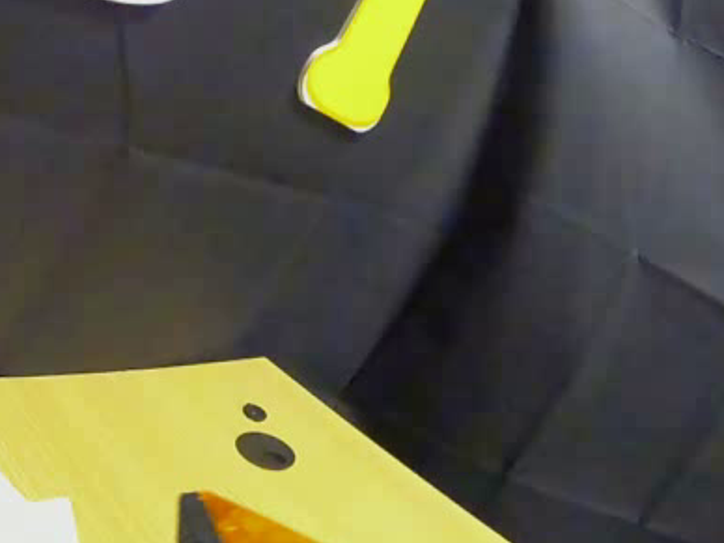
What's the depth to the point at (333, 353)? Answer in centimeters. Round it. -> ~75 centimeters
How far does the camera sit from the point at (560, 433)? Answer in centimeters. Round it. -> ~78 centimeters
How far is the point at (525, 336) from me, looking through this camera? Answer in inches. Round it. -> ~32 inches
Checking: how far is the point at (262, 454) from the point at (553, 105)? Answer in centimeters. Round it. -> ~62 centimeters
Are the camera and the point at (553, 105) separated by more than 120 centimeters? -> nope
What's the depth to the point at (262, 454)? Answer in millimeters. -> ~454 millimeters
